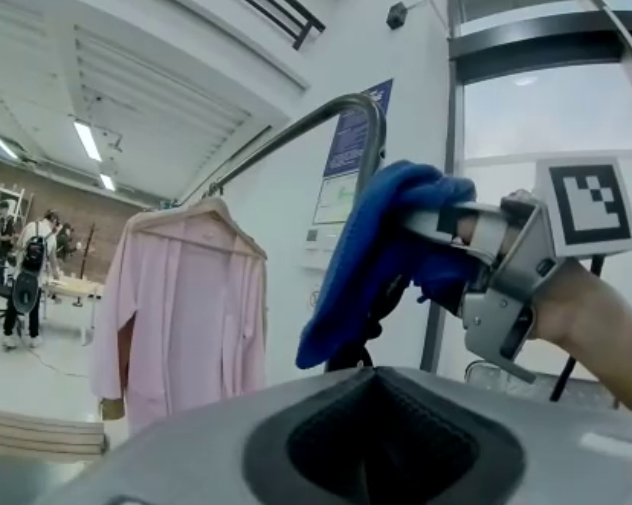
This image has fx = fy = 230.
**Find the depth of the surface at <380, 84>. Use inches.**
about 35 inches

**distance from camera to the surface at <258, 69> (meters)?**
about 1.39 meters

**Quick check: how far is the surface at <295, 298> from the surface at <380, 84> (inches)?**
about 40 inches

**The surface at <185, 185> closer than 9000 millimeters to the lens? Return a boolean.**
true

